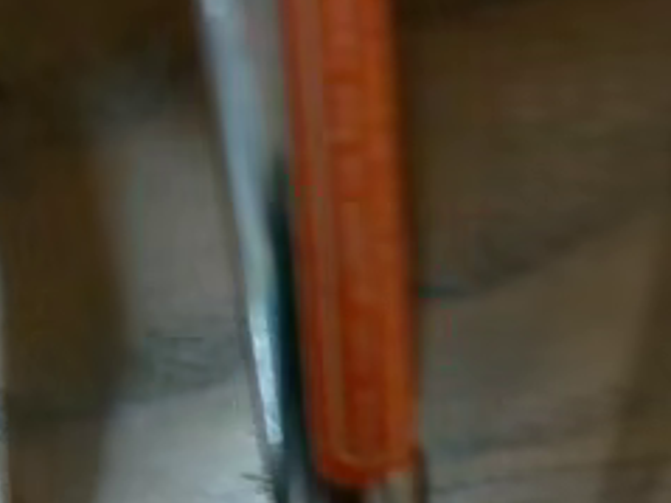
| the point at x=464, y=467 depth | 9 cm |
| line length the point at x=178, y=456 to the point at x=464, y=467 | 3 cm |
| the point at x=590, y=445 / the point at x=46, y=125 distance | 6 cm |
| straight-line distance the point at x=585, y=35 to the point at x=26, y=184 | 5 cm |
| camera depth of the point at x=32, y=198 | 8 cm |
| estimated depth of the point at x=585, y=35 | 7 cm |
